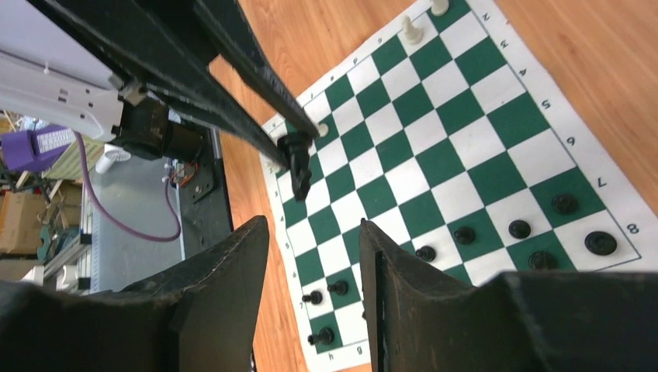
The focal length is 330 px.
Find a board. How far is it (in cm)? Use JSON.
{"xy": [460, 141], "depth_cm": 31.3}
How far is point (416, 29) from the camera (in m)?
0.36
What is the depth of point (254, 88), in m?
0.16
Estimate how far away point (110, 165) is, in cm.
82.2
